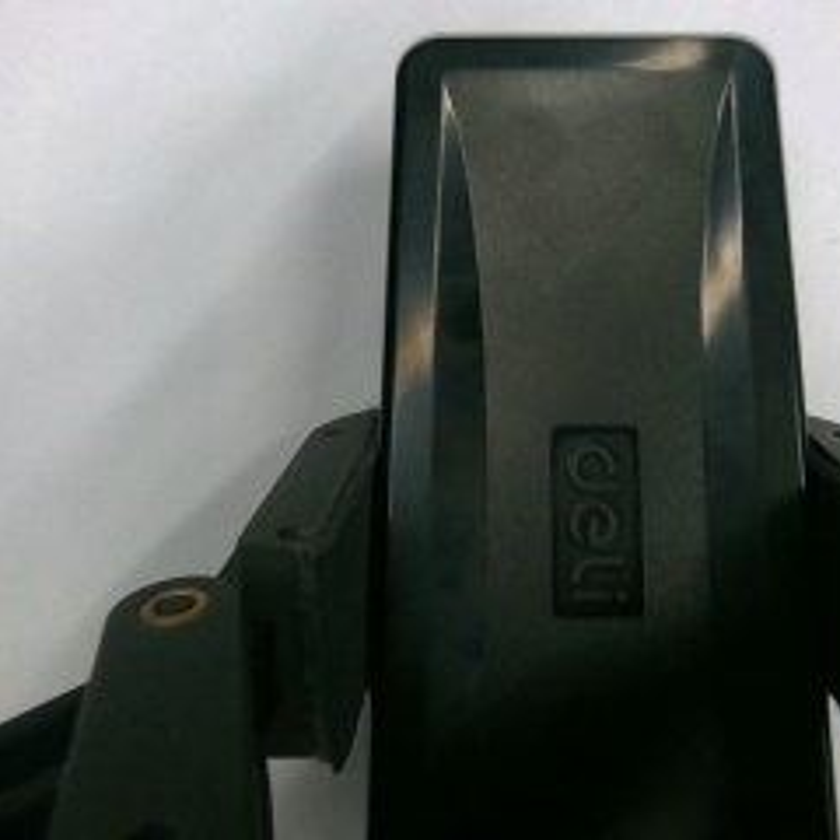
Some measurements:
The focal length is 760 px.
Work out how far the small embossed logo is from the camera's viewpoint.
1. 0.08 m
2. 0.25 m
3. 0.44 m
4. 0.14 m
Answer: 1. 0.08 m
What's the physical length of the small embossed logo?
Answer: 0.02 m
